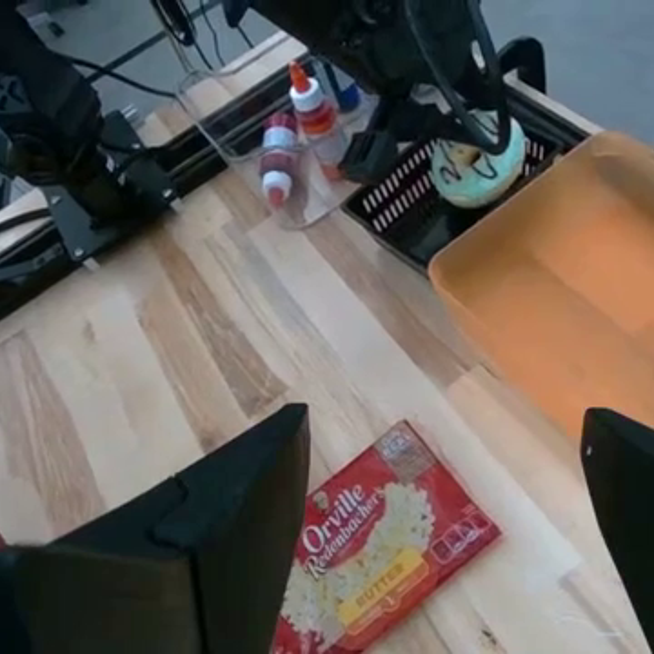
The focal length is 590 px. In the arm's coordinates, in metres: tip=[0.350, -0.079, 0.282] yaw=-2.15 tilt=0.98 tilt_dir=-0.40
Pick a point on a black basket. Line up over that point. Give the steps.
Black basket: pixel (398, 208)
Where the gripper would land: (540, 635)
Offset right in the image ~ -0.076 m
Offset up in the image ~ 0.341 m
Image right, in the arm's axes = (cos(yaw), sin(yaw)) = (cos(-2.15), sin(-2.15)) = (-0.547, -0.837)
Image up, in the arm's axes = (-sin(yaw), cos(yaw)) = (0.837, -0.547)
Move = offset right * image right + offset up * image up = -0.076 * (-0.547, -0.837) + 0.341 * (0.837, -0.547) = (0.327, -0.123) m
Goal = tip + move = (0.350, -0.079) + (0.327, -0.123) = (0.677, -0.202) m
Distance to move = sqrt(0.327**2 + (-0.123)**2) = 0.349 m
Lined up to begin with (within 0.02 m)? 0.349 >= 0.02, so no
